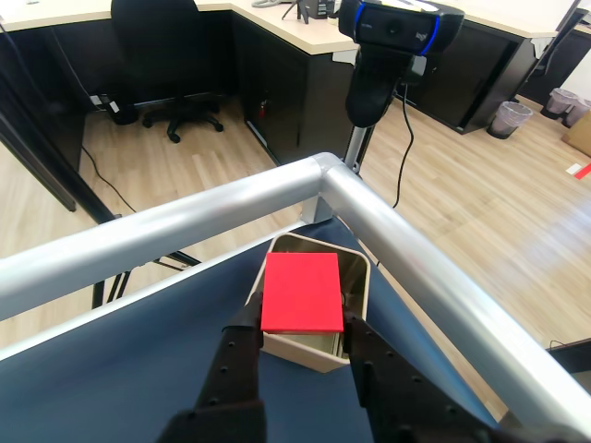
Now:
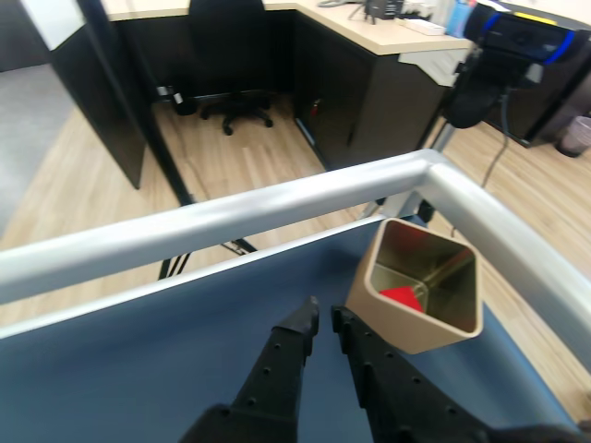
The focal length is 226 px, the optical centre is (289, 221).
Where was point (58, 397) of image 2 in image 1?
out of view
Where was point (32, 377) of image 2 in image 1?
out of view
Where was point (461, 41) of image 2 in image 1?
hidden
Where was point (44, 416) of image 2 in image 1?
out of view
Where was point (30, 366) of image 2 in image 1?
out of view
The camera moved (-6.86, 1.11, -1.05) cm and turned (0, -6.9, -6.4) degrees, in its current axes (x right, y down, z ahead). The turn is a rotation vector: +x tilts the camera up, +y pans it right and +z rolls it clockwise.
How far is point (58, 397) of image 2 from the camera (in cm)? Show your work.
Same point in image 1: out of view, so can't triangulate
Depth ≈ 18.3 cm
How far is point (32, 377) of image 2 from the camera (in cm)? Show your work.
Same point in image 1: out of view, so can't triangulate
Depth ≈ 18.9 cm
